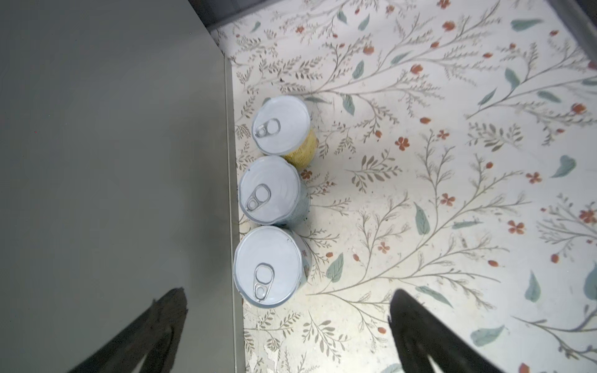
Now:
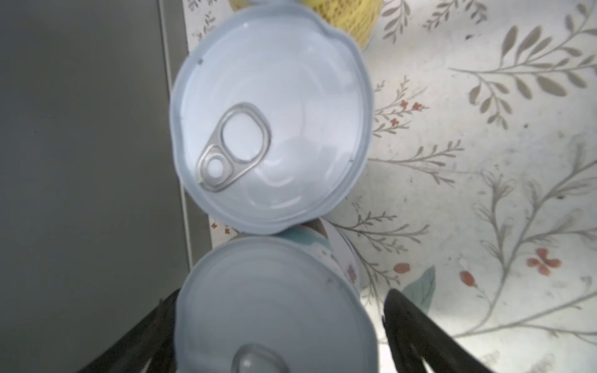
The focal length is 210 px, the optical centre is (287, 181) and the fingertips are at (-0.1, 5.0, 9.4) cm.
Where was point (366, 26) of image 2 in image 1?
[308, 155]
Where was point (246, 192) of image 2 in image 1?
[262, 211]
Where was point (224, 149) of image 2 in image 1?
[255, 198]
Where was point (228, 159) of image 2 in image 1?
[256, 201]
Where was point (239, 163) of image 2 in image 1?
[260, 202]
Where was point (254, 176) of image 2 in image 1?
[265, 206]
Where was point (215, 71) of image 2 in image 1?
[253, 173]
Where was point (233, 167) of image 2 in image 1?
[258, 203]
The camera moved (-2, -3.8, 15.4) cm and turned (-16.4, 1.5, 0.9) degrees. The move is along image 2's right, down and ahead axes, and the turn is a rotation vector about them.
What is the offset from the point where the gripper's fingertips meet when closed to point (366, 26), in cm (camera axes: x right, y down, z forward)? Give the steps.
Same point in image 1: (308, 155)
Lens distortion: small, but non-square pixels can throw off triangulation
Depth by eye ≈ 10.2 cm
Right of the camera ≈ 3.9 cm
Down from the camera ≈ -7.1 cm
From the fingertips = (right, down, depth) - fingertips = (3.9, -7.1, 10.2) - (-0.1, 5.0, 9.4) = (4.0, -12.1, 0.8) cm
Is that point where the fingertips would close? no
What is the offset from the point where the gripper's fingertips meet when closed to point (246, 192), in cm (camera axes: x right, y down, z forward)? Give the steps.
Same point in image 1: (262, 211)
Lens distortion: small, but non-square pixels can throw off triangulation
Depth by eye ≈ 7.8 cm
Right of the camera = (x - centre x) * depth / focal length = (246 - 287) * 7.8 / 210 = -1.5 cm
Down from the camera = (y - centre y) * depth / focal length = (192 - 181) * 7.8 / 210 = 0.4 cm
From the fingertips = (right, down, depth) - fingertips = (-1.5, 0.4, 7.8) - (-0.1, 5.0, 9.4) = (-1.4, -4.6, -1.6) cm
Is that point where the fingertips would close? no
